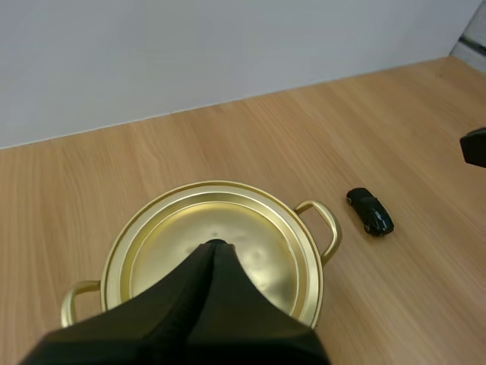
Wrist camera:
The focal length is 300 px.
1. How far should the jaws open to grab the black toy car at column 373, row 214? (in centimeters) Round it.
To fit around the black toy car at column 373, row 214, the fingers should spread 3 cm.
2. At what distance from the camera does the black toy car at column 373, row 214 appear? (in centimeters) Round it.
The black toy car at column 373, row 214 sits 34 cm from the camera.
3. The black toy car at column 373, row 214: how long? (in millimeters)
Measured end to end, the black toy car at column 373, row 214 is approximately 64 mm.
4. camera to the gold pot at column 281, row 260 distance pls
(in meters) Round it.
The range from the camera to the gold pot at column 281, row 260 is 0.25 m.
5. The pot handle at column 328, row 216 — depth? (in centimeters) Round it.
The distance from the camera to the pot handle at column 328, row 216 is 25 cm.
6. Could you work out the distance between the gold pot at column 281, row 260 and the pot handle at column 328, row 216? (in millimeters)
The straight-line distance between the gold pot at column 281, row 260 and the pot handle at column 328, row 216 is 54 mm.
